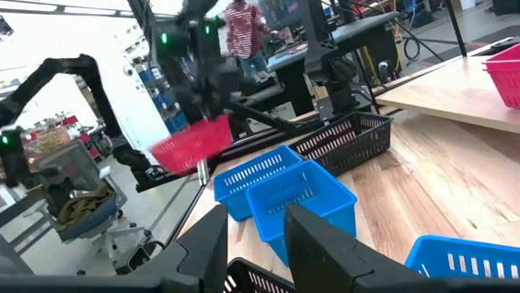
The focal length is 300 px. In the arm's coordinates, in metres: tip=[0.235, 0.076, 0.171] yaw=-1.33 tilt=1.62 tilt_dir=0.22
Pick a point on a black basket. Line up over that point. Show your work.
Black basket: pixel (248, 288)
Spot straight below the gripper: below the picture
Offset right in the picture: about -0.068 m
Offset up in the picture: about 0.175 m
Picture right, in the arm's axes = (cos(yaw), sin(yaw)) = (cos(-1.33), sin(-1.33)) = (0.238, -0.971)
Picture up, in the arm's axes = (-sin(yaw), cos(yaw)) = (0.971, 0.238)
Move = offset right * picture right + offset up * picture up = -0.068 * (0.238, -0.971) + 0.175 * (0.971, 0.238) = (0.154, 0.108) m
New position = tip + move = (0.235, 0.076) + (0.154, 0.108) = (0.389, 0.184) m
Distance to move = sqrt(0.154^2 + 0.108^2) = 0.188 m
Already lined up (within 0.02 m)? 0.188 >= 0.02, so no
